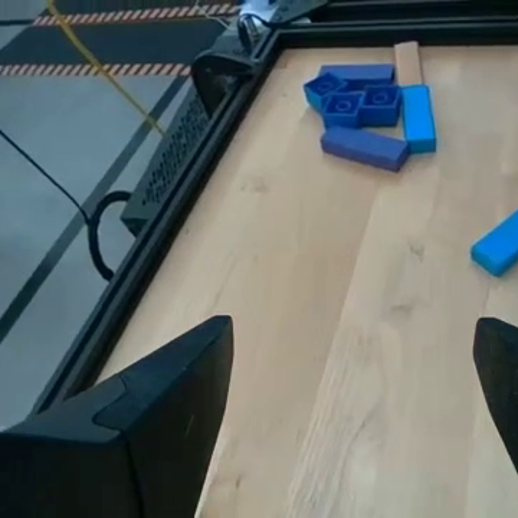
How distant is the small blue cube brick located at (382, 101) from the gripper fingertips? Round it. 36 cm away.
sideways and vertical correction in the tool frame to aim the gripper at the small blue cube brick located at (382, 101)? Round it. You'd move 5 cm right and 5 cm up.
